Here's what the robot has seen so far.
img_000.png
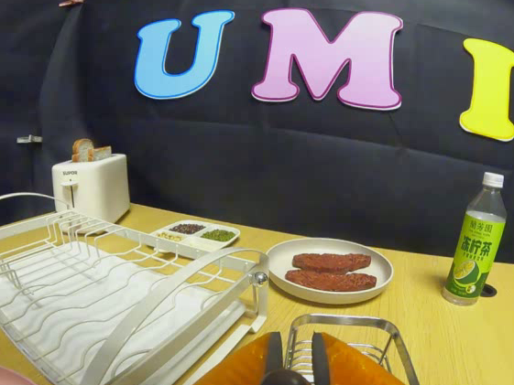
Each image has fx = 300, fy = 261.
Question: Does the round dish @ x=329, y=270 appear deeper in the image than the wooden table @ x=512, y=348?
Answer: yes

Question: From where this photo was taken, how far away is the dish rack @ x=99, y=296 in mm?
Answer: The camera is 319 millimetres from the dish rack @ x=99, y=296.

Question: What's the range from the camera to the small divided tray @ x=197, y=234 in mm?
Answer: Roughly 551 millimetres.

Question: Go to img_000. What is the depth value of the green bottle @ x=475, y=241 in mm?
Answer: Depth: 302 millimetres.

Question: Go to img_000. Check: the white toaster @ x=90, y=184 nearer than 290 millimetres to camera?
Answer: no

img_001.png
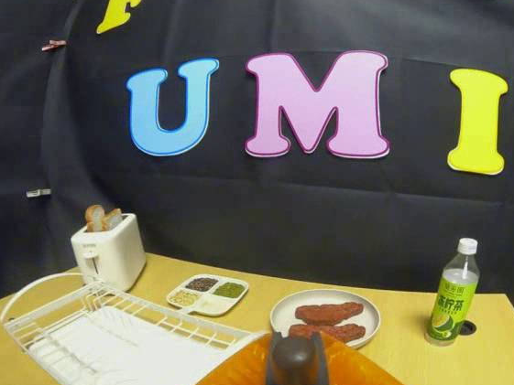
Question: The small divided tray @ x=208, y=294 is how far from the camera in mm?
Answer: Estimated at 580 millimetres.

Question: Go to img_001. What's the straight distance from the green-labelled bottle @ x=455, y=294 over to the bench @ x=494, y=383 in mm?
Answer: I get 181 millimetres.

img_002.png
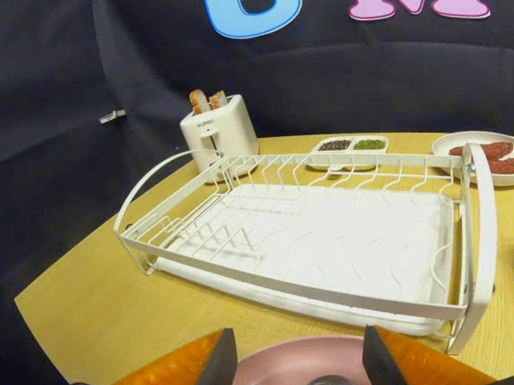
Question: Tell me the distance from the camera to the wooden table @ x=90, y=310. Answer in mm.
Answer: It's about 346 millimetres away.

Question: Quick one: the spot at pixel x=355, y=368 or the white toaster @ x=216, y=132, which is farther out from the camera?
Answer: It would be the white toaster @ x=216, y=132.

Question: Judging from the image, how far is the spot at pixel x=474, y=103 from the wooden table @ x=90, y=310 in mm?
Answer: About 889 millimetres, straight-line.

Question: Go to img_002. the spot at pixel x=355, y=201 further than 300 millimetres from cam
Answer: yes

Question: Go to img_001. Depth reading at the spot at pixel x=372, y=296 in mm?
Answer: The depth is 552 millimetres.

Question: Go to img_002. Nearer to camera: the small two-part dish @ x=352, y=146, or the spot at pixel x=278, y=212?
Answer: Looks like the spot at pixel x=278, y=212.

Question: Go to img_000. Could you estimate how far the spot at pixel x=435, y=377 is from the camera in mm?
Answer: 187 millimetres.

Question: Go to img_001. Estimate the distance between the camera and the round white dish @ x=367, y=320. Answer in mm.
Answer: 449 millimetres or so.

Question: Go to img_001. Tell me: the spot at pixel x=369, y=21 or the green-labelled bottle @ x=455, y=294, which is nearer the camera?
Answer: Going with the green-labelled bottle @ x=455, y=294.

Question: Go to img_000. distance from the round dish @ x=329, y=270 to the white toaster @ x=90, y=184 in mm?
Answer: Roughly 471 millimetres in a straight line.

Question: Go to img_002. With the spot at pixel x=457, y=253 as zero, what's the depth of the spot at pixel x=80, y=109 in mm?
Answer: About 603 millimetres.

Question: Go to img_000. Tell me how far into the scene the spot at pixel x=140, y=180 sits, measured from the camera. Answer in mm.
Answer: Its depth is about 810 millimetres.

